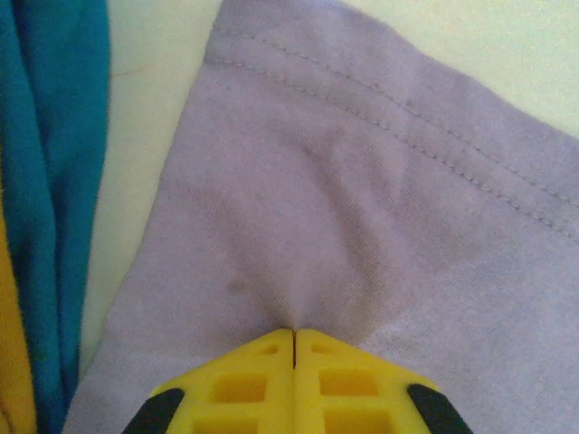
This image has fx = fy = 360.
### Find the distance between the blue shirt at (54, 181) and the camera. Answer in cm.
8.5 cm

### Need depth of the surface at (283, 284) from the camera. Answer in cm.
9.2 cm

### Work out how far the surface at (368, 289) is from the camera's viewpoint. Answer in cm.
9.0 cm

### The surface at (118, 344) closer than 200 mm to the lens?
yes

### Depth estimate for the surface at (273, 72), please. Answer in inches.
3.3 in

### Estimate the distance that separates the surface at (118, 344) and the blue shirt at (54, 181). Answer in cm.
4.8 cm

